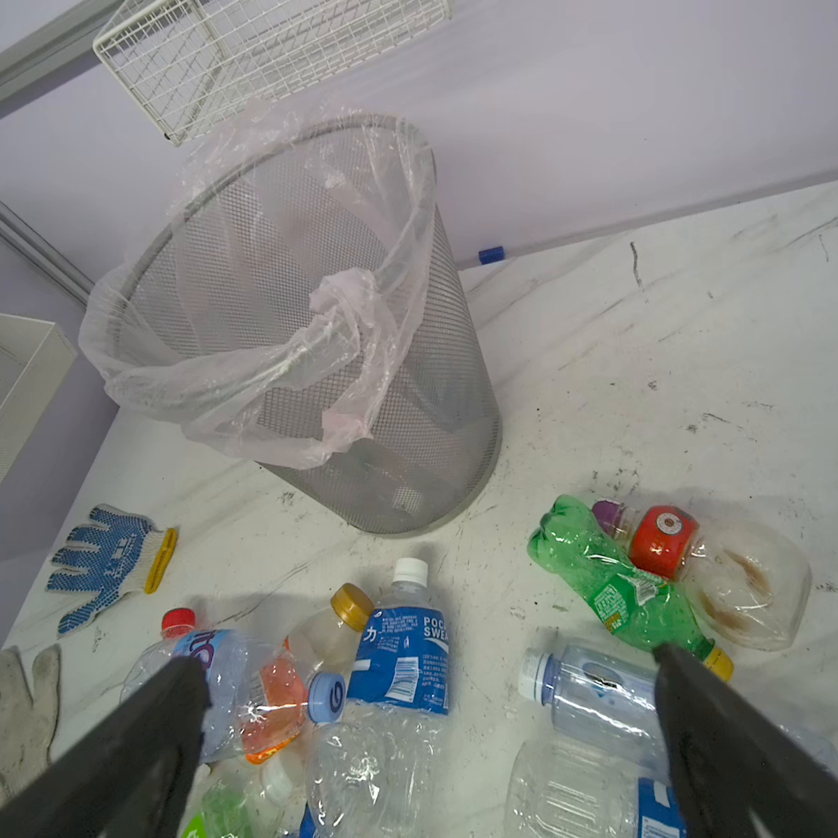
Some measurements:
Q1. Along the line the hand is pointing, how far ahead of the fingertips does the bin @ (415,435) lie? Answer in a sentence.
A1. Along the gripper's pointing direction, the bin @ (415,435) lies ahead of the fingertips by 245 millimetres.

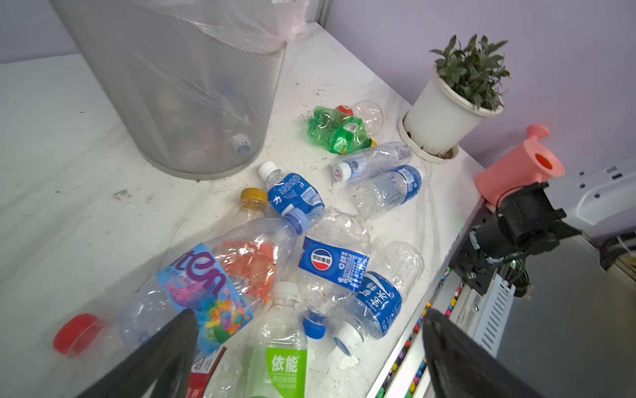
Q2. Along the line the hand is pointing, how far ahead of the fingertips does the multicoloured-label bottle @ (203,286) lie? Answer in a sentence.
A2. Along the gripper's pointing direction, the multicoloured-label bottle @ (203,286) lies ahead of the fingertips by 90 millimetres.

